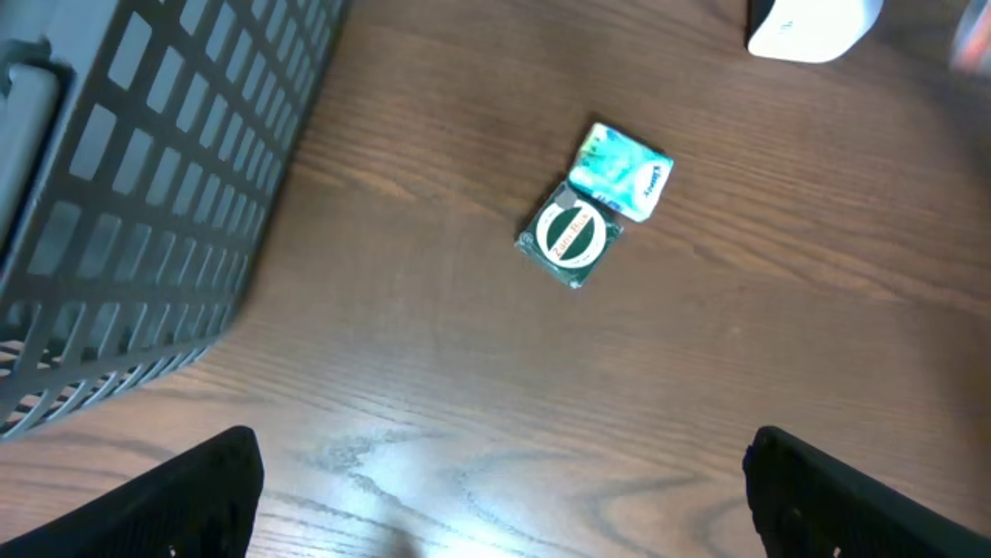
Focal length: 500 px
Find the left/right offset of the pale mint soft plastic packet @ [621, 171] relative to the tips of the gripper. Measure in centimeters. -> 9.7 cm to the right
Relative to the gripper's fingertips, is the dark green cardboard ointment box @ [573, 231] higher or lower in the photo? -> Higher
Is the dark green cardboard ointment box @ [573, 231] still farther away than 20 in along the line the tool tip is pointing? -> Nope
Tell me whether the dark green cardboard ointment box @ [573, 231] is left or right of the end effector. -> Right
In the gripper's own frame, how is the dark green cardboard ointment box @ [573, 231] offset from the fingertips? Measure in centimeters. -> 5.9 cm to the right; 7.0 cm down; 30.6 cm forward
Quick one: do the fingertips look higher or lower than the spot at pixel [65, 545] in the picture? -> Higher
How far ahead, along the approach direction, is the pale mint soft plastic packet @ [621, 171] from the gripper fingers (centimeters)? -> About 32.7 cm
